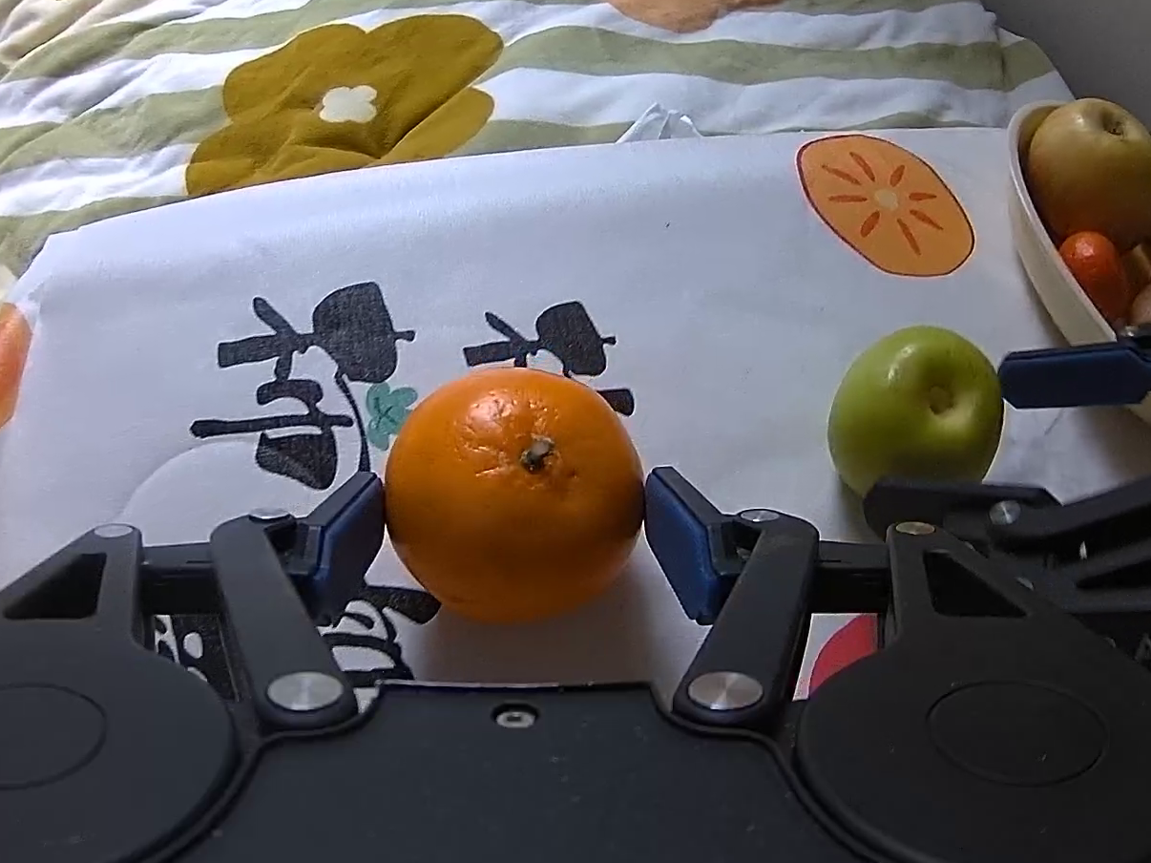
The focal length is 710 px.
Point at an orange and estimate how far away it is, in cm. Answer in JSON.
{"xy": [513, 493], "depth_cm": 13.5}
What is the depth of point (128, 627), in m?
0.069
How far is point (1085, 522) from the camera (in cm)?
9.5
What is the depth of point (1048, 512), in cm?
10.6
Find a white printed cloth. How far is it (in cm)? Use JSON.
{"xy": [624, 256], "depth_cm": 24.3}
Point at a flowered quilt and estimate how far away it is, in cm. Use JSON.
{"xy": [336, 27], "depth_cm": 62.8}
